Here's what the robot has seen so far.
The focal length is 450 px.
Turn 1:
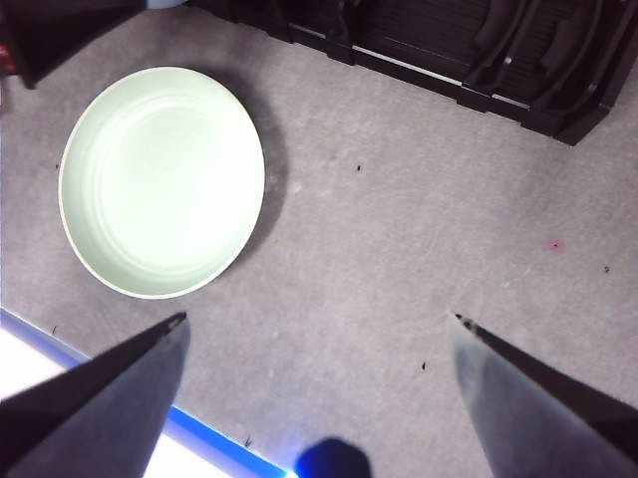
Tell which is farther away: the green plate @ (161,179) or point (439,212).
green plate @ (161,179)

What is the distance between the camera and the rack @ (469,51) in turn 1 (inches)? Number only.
14

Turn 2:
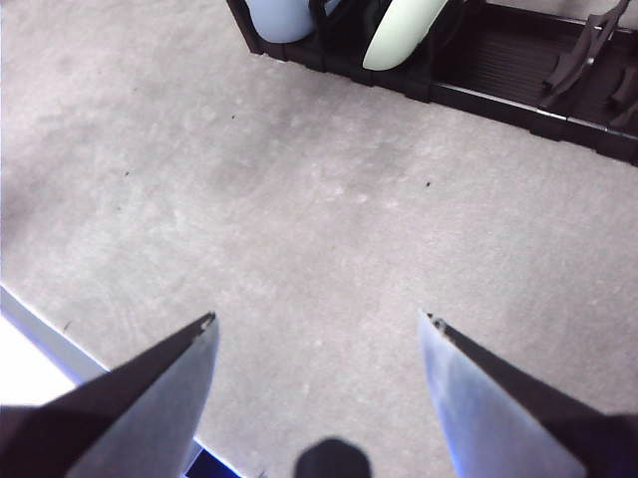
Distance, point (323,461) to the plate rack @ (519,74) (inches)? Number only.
14

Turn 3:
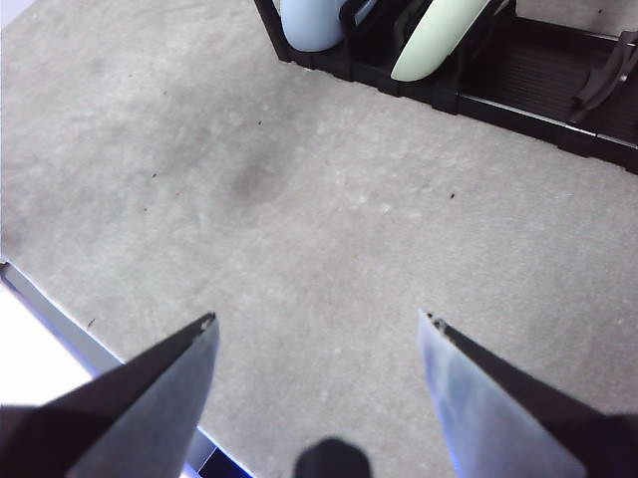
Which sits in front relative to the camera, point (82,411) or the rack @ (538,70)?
point (82,411)

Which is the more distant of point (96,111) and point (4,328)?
point (96,111)

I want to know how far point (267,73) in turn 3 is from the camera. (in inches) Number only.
20

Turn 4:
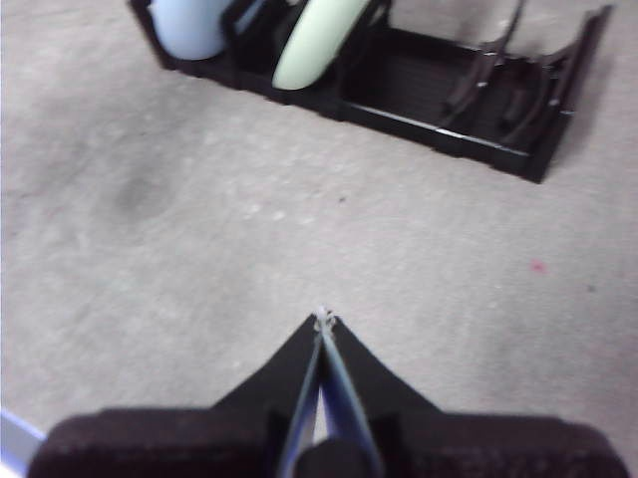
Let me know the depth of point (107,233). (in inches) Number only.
16

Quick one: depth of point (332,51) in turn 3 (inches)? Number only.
18

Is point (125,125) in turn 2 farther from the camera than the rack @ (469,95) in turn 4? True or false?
true

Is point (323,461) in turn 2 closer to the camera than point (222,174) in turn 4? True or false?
true

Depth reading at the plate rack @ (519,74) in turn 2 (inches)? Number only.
15

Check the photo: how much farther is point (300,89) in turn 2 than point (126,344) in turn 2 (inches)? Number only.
3

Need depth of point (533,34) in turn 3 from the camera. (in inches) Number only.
16

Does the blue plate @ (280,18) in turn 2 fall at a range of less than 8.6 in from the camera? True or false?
false

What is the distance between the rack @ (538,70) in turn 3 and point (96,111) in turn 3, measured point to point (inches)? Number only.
19

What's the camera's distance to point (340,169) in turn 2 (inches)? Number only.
16

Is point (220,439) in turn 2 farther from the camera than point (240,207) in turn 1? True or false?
false

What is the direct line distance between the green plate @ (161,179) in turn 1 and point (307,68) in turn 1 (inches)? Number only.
7

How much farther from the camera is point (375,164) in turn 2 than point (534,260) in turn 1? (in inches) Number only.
2

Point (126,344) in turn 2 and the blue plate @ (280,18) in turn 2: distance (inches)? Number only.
12

